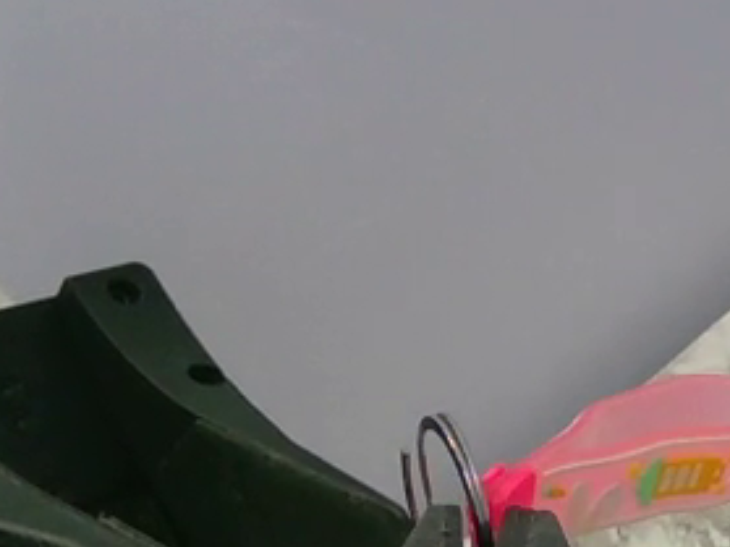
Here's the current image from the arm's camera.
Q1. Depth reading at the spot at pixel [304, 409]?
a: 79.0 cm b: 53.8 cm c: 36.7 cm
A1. a

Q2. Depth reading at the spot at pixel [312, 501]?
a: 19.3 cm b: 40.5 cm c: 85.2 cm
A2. a

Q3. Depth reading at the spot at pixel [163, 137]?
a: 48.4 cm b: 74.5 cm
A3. b

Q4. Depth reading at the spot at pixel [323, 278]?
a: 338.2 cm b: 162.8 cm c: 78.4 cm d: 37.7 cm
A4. c

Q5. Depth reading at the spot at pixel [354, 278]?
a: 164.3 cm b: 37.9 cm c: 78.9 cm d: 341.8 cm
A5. c

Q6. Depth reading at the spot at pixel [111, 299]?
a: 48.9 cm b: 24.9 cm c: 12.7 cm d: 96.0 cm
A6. b

